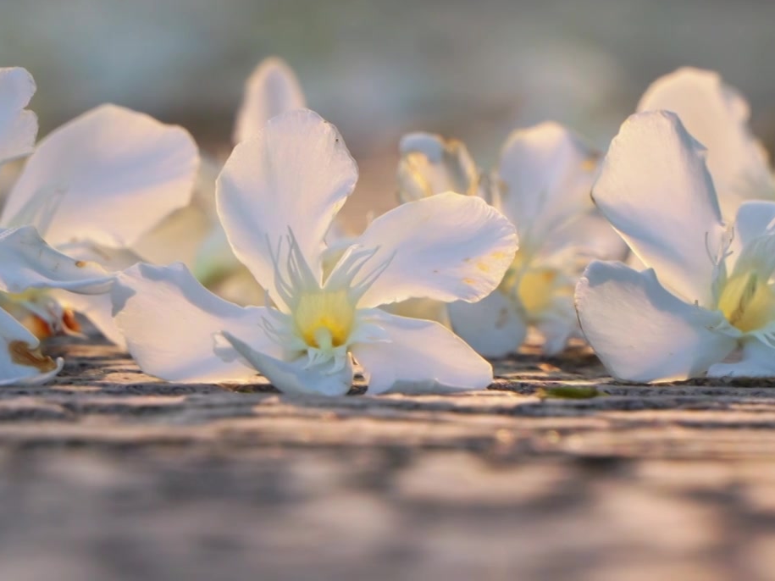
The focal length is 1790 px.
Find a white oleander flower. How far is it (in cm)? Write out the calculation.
Location: (311, 295)
Edges: (113, 295), (509, 262)
Apparent size = √((509 − 113)² + (295 − 262)²) = 397 px
True size ≈ 4.0 cm
Distance = focal length × true size ÷ apparent size = 1790 × 4.0 ÷ 397 = 18.0 cm
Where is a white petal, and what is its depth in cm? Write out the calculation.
Location: (106, 176)
Edges: (4, 207), (195, 152)
Apparent size = √((195 − 4)² + (207 − 152)²) = 199 px
True size ≈ 2.3 cm
Distance = focal length × true size ÷ apparent size = 1790 × 2.3 ÷ 199 = 20.7 cm
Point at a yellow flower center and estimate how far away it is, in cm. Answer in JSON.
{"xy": [748, 301], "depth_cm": 19.2}
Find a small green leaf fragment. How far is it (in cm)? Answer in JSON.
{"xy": [569, 392], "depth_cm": 17.6}
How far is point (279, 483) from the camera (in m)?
0.144
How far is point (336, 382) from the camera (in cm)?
17.3
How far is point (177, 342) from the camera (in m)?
0.179
